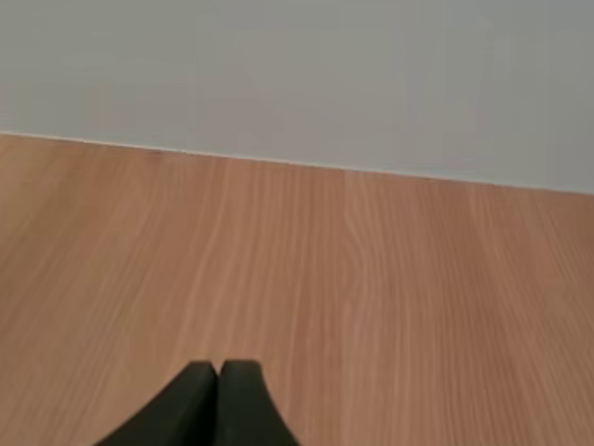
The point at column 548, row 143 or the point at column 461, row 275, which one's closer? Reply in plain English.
The closer one is the point at column 461, row 275.

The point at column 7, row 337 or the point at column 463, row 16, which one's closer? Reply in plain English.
The closer one is the point at column 7, row 337.

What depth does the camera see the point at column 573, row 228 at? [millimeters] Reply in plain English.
I'd estimate 400 millimetres.

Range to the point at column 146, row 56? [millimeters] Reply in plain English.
Around 397 millimetres.

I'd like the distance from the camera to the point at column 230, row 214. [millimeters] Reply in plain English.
Around 383 millimetres.

